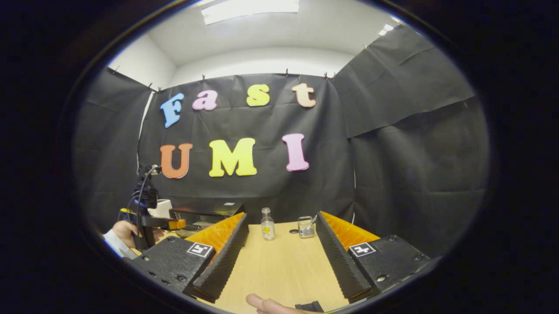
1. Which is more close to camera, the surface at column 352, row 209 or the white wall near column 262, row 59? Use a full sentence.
Measured from the camera, the closer of the surface at column 352, row 209 and the white wall near column 262, row 59 is the surface at column 352, row 209.
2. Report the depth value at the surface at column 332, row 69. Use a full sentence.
The estimated depth of the surface at column 332, row 69 from the camera is 1115 mm.
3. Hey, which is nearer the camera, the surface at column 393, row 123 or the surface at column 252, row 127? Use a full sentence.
From the camera's viewpoint, the closer of the surface at column 393, row 123 and the surface at column 252, row 127 is the surface at column 393, row 123.
